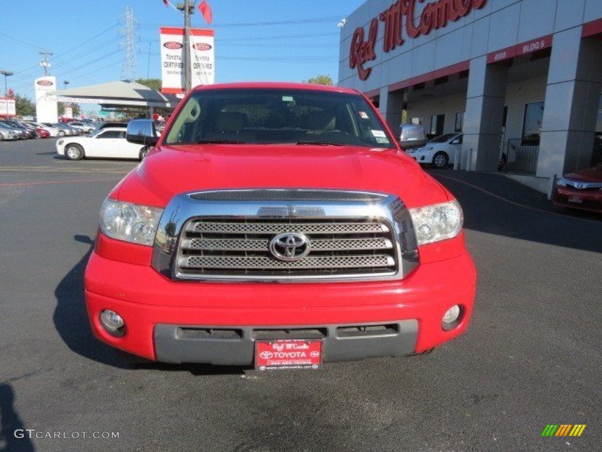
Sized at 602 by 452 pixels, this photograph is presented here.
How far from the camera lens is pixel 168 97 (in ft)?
107

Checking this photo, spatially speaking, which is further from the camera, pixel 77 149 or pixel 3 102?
pixel 3 102

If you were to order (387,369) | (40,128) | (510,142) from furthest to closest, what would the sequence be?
(40,128)
(510,142)
(387,369)

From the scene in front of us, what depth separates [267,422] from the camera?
2.48 metres

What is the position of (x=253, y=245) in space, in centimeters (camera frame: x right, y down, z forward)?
(-24, 10, 234)

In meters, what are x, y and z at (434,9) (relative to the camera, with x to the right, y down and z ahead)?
(5.29, -8.55, 18.42)

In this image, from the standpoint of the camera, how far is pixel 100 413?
2.53 metres

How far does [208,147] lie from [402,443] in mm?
2178

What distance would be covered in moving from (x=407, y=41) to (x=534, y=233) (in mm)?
15865

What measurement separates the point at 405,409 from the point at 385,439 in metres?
0.30

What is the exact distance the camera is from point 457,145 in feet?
60.8

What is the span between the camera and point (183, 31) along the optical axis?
24.9 m

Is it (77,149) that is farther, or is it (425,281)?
(77,149)

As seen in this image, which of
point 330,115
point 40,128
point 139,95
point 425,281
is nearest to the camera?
point 425,281

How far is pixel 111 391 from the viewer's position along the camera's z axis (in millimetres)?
2729

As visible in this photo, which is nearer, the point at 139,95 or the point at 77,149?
the point at 77,149

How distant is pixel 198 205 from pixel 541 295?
3707 millimetres

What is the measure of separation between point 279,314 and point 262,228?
0.43m

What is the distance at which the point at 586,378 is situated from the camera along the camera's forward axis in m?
2.98

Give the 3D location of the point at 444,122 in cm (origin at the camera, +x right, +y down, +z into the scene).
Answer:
(820, -592, 2655)

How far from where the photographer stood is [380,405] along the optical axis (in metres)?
2.67

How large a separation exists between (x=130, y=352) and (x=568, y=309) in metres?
3.71

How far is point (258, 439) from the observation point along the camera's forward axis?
7.72 ft
